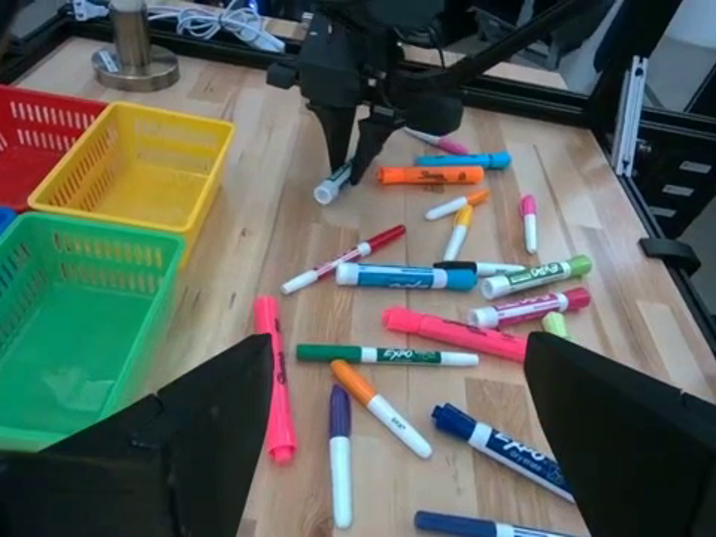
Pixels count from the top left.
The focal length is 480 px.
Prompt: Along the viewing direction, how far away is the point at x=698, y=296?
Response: 462 mm

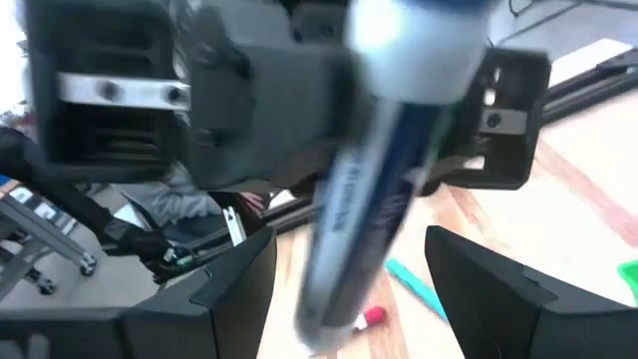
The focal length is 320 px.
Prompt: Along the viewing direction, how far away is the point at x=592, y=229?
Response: 378 mm

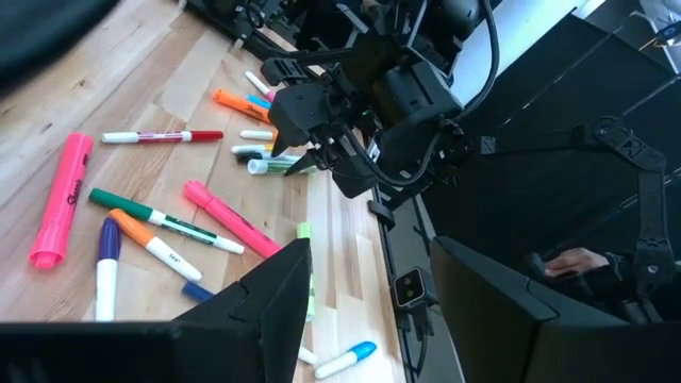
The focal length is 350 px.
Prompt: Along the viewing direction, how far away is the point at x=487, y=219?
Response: 2391 mm

